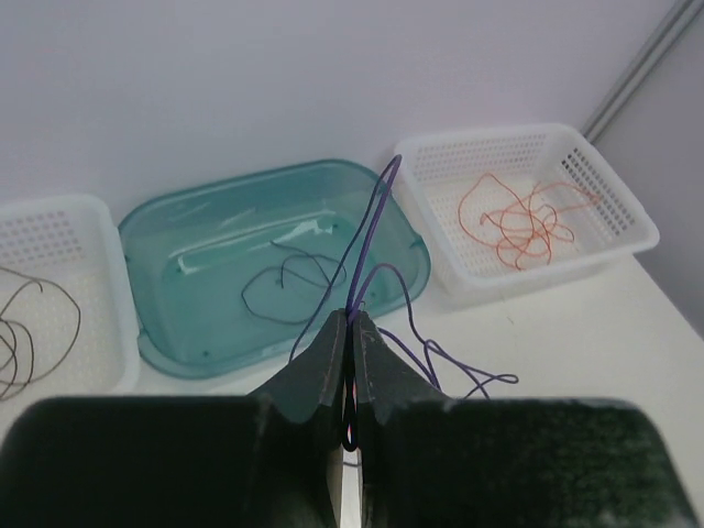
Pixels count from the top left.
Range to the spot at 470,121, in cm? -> 66.4
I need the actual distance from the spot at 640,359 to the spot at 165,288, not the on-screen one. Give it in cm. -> 68.6
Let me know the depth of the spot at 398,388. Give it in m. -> 0.081
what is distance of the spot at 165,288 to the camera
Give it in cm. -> 57.9
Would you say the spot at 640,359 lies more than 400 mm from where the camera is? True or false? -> True
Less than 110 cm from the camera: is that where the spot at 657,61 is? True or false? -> True
